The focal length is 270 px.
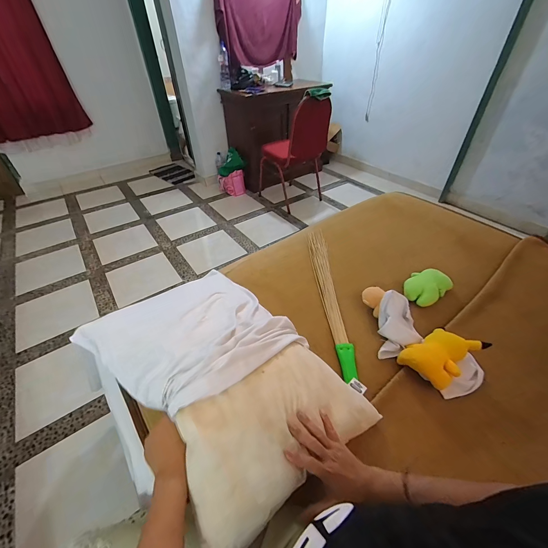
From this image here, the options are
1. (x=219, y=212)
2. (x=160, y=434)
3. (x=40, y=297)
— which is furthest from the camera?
(x=219, y=212)

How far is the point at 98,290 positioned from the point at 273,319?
5.302 feet

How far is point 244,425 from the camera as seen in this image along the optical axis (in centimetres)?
44.8

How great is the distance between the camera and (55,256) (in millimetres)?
2067

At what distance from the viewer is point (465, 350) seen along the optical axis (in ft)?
2.264

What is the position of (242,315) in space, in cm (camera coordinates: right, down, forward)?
(-7.8, 10.3, 66.5)

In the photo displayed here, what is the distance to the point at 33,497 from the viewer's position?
98.0 cm

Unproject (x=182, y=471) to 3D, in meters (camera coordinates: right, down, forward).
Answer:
(-0.139, 0.300, 0.407)

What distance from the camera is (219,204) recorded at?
2650mm

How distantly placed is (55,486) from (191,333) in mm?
1009

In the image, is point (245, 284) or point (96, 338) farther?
point (245, 284)

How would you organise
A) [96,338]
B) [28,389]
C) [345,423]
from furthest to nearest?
1. [28,389]
2. [96,338]
3. [345,423]

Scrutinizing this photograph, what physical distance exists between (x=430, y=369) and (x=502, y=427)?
0.620ft

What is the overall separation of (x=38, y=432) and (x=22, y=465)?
13.0cm

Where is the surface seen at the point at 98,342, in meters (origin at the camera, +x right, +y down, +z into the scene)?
(-0.416, 0.162, 0.636)

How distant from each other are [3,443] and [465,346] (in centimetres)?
173.6

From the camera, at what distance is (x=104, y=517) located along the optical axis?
951 mm

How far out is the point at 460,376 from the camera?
642 millimetres

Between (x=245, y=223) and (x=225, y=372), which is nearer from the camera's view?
(x=225, y=372)

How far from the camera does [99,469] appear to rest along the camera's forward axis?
1.033m

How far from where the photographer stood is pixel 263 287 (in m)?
0.967

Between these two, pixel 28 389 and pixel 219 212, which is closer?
pixel 28 389

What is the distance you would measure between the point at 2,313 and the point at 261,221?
186.7 cm
